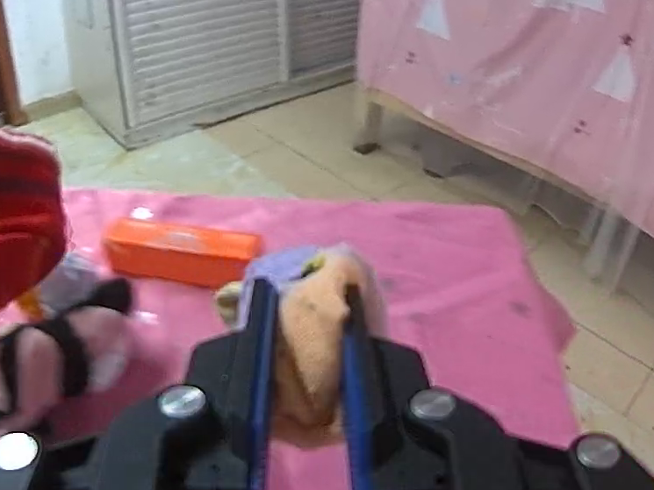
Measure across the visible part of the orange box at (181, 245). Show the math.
Actual size ≈ 3.4 cm
Edges: (176, 283), (185, 224)
Apparent size = √((185 - 176)² + (283 - 224)²) = 60 px
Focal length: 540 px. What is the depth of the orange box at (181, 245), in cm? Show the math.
Depth = focal length · actual size / apparent size = 540 · 3.4 / 60 = 30.6 cm
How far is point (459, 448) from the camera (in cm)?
6.7
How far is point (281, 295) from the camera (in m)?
0.12
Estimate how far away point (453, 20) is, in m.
1.52
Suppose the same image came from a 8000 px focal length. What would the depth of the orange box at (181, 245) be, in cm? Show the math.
Depth = focal length · actual size / apparent size = 8000 · 3.4 / 60 = 453.3 cm
